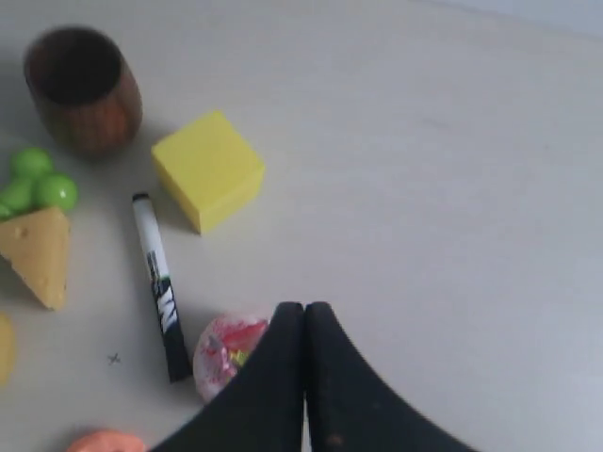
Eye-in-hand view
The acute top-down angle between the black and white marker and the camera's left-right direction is 73 deg.
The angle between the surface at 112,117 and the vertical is 6 deg.
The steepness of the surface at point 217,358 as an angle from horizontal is 33 deg.
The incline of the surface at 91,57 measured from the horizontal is 71 deg.
